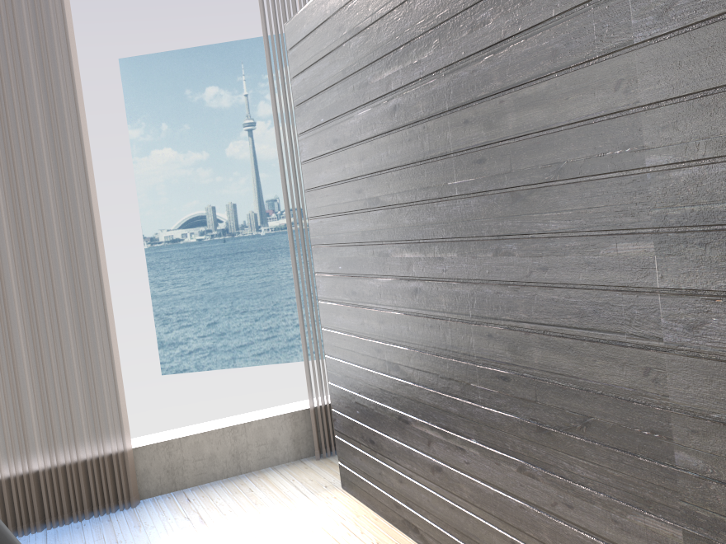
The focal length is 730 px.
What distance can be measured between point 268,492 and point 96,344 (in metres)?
1.06

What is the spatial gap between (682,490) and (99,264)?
2675 millimetres

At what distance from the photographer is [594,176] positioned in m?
1.67

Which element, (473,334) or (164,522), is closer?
(473,334)

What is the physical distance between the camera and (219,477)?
3.72 m

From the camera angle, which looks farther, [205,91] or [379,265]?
[205,91]

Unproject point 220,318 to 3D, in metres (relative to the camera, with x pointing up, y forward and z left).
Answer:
(-2.14, 33.49, 6.54)

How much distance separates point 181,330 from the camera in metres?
33.7

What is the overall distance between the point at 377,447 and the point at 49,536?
1.54m

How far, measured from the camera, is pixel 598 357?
5.69 ft

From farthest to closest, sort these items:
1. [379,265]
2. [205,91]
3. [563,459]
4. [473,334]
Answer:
[205,91]
[379,265]
[473,334]
[563,459]

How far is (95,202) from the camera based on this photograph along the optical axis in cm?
339

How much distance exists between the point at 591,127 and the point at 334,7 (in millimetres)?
1444

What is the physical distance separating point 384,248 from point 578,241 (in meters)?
1.02

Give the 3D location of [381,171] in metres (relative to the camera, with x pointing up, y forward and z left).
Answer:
(0.36, 2.61, -0.07)

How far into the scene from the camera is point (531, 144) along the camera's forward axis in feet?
6.04

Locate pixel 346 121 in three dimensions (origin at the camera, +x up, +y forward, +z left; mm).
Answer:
(579, 2805, 62)

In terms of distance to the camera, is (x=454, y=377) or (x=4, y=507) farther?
(x=4, y=507)

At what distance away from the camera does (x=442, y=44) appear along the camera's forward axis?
214 cm

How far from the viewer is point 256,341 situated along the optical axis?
1316 inches

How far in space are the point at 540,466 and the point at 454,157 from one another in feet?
2.97

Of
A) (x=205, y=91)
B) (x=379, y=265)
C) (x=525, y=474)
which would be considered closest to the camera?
(x=525, y=474)

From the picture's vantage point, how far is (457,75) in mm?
2091
